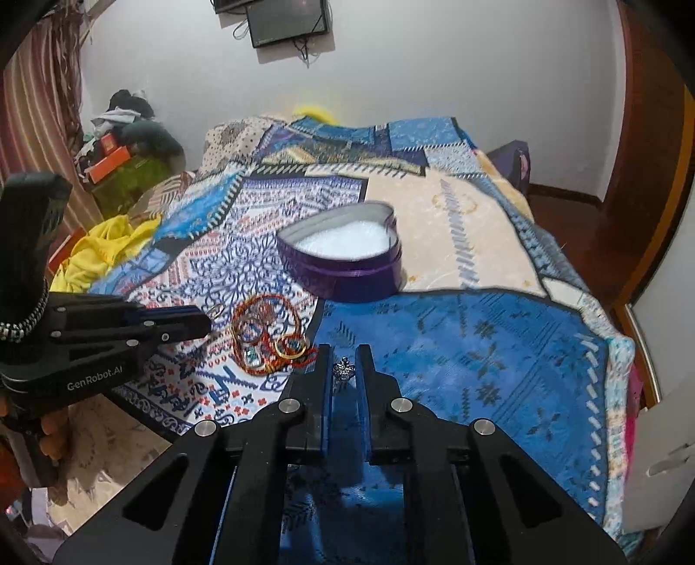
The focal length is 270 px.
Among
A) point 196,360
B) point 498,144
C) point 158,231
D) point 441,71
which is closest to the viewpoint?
point 196,360

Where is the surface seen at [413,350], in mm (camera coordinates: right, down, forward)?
(41, 35, 142)

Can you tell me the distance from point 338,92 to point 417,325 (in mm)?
1434

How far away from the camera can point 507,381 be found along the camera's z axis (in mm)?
112

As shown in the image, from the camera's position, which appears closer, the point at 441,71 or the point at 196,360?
the point at 196,360

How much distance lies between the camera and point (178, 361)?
0.513 ft

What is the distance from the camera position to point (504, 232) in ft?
0.722

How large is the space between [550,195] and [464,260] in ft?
6.143

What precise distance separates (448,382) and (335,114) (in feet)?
4.851

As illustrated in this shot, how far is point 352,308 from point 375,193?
184 mm

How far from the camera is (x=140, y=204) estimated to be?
38.06 inches

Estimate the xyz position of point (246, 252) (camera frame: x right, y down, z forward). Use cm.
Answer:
(-8.9, -3.5, 25.0)

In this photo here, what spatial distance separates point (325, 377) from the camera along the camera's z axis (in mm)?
93

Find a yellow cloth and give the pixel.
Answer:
[102,250]

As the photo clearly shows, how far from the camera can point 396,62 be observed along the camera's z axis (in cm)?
96.8

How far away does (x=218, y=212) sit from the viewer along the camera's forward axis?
318mm

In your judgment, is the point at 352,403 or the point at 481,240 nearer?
the point at 352,403

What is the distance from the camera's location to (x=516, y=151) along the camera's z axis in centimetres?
100.7
